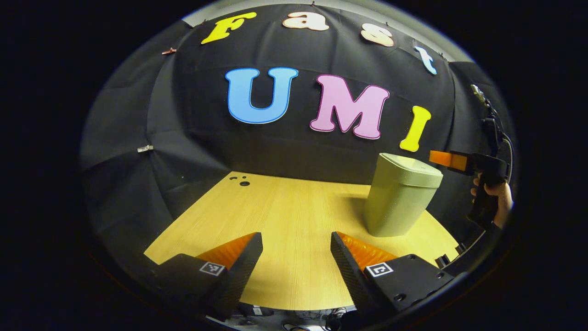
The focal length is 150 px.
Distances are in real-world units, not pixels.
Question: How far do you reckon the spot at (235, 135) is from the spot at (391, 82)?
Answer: The straight-line distance between the spot at (235, 135) and the spot at (391, 82) is 86.8 centimetres.

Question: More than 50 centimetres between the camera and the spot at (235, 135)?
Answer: yes

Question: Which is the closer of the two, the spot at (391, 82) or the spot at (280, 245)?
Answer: Of the spot at (391, 82) and the spot at (280, 245), the lower depth value goes to the spot at (280, 245).

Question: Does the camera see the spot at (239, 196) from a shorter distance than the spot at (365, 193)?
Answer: yes

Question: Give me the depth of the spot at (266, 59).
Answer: The spot at (266, 59) has a depth from the camera of 49.7 centimetres.

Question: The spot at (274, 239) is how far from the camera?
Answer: From where the picture was taken, the spot at (274, 239) is about 40.3 centimetres away.

